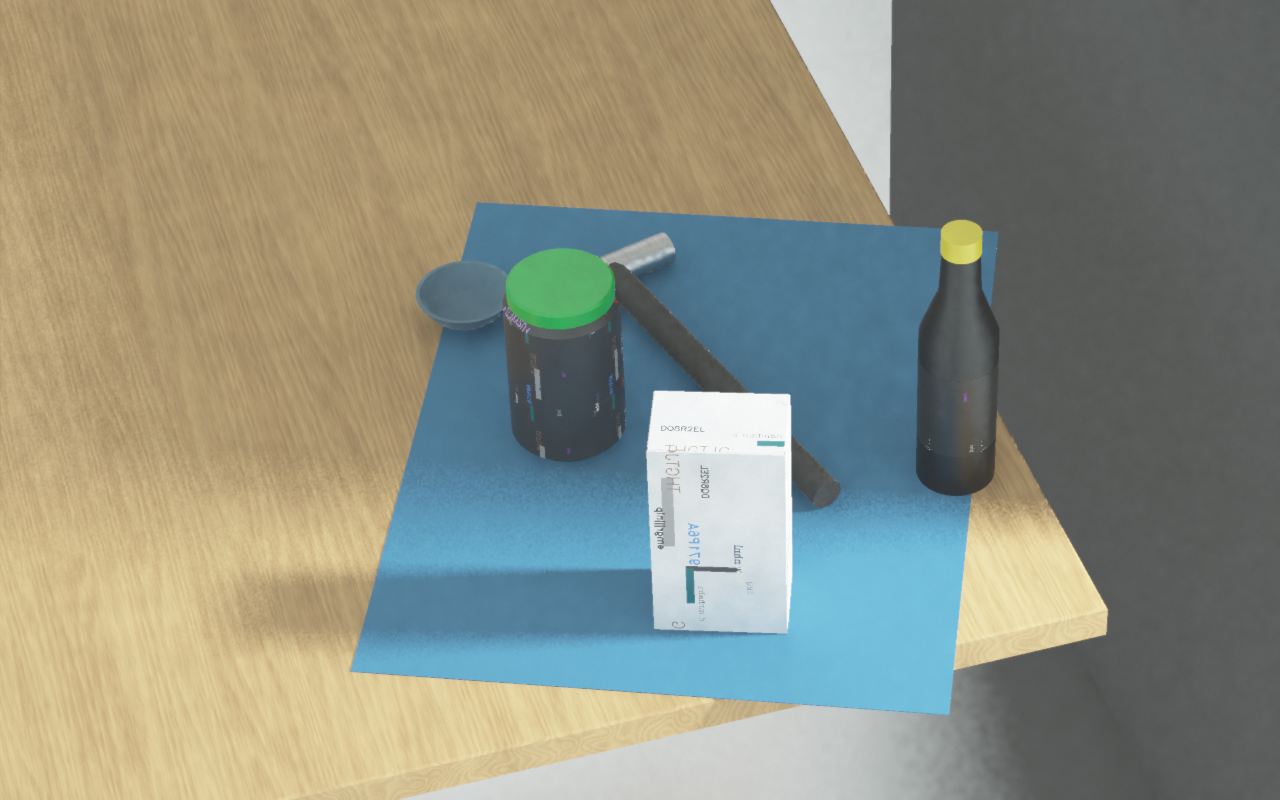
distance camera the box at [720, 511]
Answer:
2.70 metres
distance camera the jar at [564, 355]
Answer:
2.85 metres
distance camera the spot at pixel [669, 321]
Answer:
3.01 metres
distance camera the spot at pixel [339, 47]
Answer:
3.35 metres
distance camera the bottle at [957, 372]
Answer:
2.80 metres
